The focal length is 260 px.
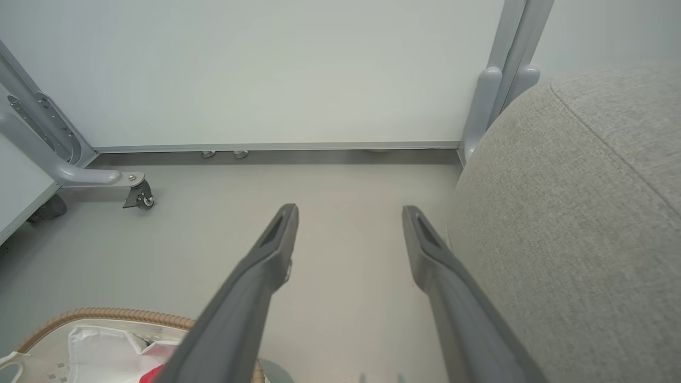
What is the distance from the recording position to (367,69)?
47.7cm

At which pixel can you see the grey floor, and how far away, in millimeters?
[340, 181], 617 millimeters

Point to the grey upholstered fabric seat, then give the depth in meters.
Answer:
(574, 213), 0.158 meters

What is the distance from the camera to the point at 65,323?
0.928ft

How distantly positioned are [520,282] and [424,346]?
23.9 cm

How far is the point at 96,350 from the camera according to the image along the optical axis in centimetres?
29.7

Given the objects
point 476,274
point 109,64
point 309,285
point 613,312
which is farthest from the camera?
point 109,64

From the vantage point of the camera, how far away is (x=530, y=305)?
17.4 centimetres

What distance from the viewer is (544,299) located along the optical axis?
163 mm

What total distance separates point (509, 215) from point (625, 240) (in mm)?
80

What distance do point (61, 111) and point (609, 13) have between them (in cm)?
111.6

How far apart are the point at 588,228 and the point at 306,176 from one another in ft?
1.781

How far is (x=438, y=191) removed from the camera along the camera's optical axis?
0.569 m

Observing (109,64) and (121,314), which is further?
(109,64)

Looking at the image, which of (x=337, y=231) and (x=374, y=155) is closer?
(x=337, y=231)

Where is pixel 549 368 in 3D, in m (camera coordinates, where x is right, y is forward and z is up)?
(0.127, 0.151, -0.108)

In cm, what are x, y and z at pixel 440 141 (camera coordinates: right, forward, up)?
(22.3, 57.3, 10.9)

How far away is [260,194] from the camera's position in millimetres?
608

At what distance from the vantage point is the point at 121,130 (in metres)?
0.619
